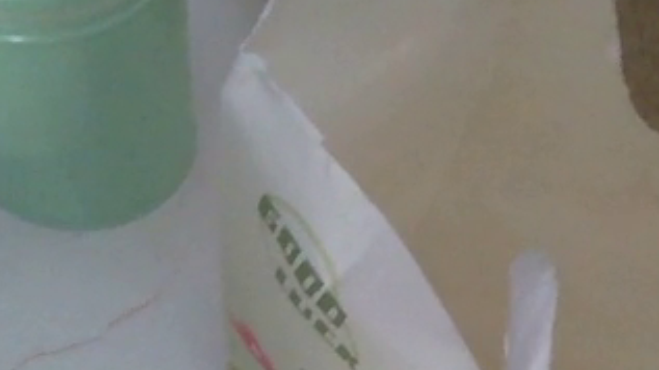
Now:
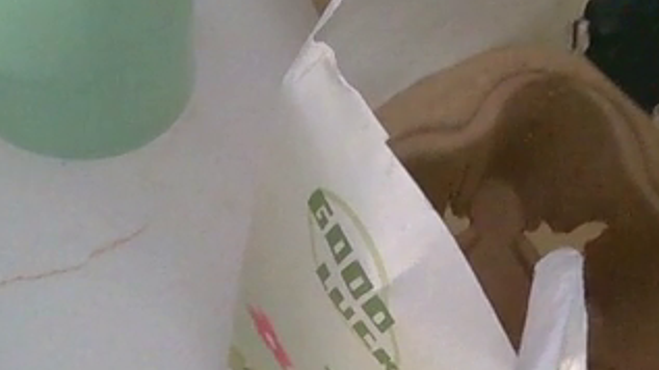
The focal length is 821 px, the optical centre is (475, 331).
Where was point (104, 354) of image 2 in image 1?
out of view
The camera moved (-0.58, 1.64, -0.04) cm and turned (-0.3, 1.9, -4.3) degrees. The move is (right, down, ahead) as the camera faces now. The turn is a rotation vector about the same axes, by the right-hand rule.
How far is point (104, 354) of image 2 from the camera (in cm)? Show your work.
Same point in image 1: out of view, so can't triangulate
Depth ≈ 35.2 cm
